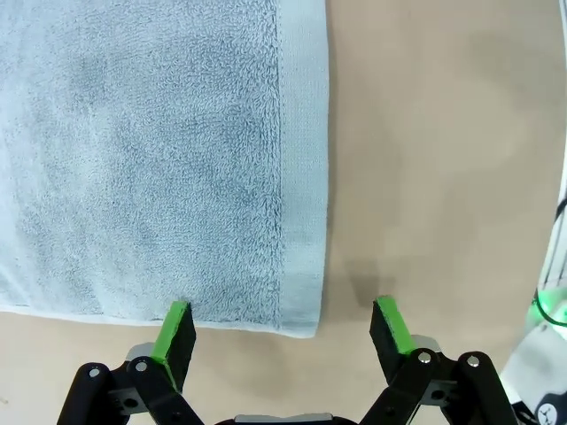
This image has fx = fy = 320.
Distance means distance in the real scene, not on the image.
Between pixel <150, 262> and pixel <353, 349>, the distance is 114 millimetres.
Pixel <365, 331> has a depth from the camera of 155 millimetres.
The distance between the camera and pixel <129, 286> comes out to 149 millimetres.
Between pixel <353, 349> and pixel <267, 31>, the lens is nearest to pixel <267, 31>.
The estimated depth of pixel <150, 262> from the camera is 144 millimetres.
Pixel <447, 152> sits 122 millimetres from the camera.
